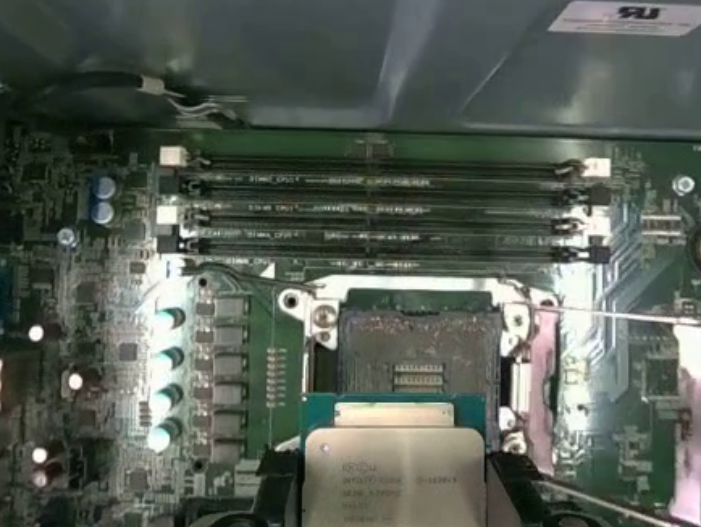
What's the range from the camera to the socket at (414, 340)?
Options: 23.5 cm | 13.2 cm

23.5 cm

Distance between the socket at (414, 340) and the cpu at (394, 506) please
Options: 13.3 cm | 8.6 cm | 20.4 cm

8.6 cm

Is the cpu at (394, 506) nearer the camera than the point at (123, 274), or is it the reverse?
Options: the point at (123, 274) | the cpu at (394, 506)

the cpu at (394, 506)

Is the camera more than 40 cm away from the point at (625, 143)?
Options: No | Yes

No

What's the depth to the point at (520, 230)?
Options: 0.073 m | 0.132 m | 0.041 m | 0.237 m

0.237 m

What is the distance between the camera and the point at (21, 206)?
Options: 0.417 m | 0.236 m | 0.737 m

0.236 m

